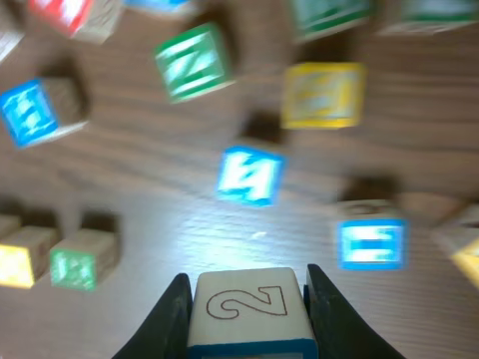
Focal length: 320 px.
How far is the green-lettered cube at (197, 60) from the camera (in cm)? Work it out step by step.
Physical size ≈ 3.5 cm
Opposite edges: (162, 74), (224, 51)
Size in pixels = √((224 − 162)² + (74 − 51)²) = 66 px
Depth = focal length × physical size / size in pixels = 320 × 3.5 / 66 = 17.0 cm
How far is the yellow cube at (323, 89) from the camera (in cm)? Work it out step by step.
Physical size ≈ 3.1 cm
Opposite edges: (323, 63), (323, 128)
Size in pixels = 128 − 63 = 65 px
Depth = focal length × physical size / size in pixels = 320 × 3.1 / 65 = 15.3 cm
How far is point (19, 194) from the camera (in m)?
0.238
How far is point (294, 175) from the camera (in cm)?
20.1
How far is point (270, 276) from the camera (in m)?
0.091
